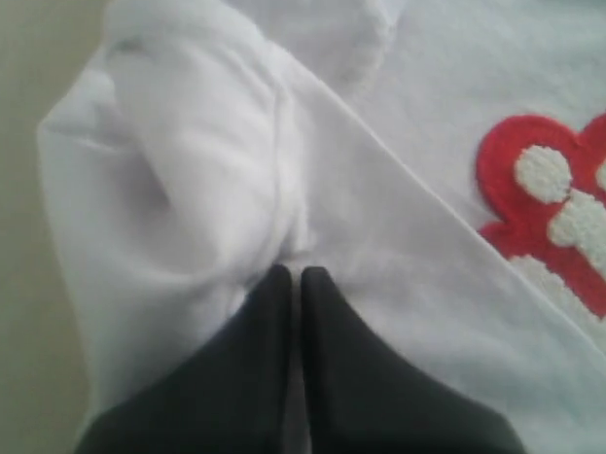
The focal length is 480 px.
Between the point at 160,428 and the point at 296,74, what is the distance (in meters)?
0.107

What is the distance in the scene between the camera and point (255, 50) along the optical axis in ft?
0.451

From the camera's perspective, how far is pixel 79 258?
124 mm

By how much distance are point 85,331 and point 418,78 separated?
11.6cm

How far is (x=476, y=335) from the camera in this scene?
13.1 centimetres

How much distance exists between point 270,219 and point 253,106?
0.033 meters

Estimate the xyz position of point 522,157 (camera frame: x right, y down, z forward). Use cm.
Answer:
(6.3, -2.0, 13.8)

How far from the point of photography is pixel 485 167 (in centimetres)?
13.7

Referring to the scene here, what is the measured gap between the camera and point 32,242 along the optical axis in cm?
12.7

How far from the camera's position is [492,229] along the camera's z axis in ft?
0.445

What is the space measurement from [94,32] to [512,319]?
144mm

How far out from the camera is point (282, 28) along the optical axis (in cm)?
14.1

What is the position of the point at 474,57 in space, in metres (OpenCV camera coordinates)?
(0.052, -0.051, 0.144)

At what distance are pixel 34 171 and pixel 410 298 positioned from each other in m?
0.108

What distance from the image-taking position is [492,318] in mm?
133

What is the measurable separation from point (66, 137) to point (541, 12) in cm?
14.8

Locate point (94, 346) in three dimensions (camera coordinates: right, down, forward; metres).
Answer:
(-0.052, 0.030, 0.123)

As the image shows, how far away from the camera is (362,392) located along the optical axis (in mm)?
71
